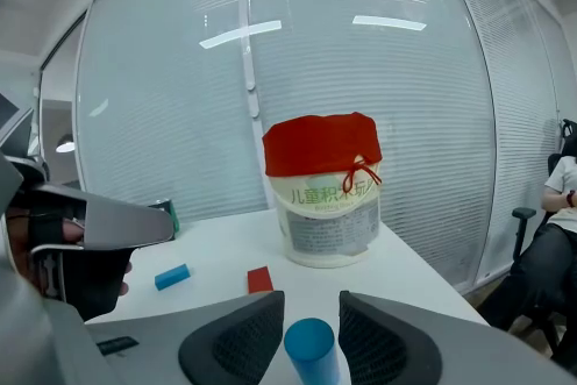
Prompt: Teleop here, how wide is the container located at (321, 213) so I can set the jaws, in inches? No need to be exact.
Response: Roughly 6 in.

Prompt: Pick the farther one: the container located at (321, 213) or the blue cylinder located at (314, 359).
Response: The container is the farther one.

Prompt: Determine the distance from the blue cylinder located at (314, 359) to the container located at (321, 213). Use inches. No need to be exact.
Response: It's about 6 in.

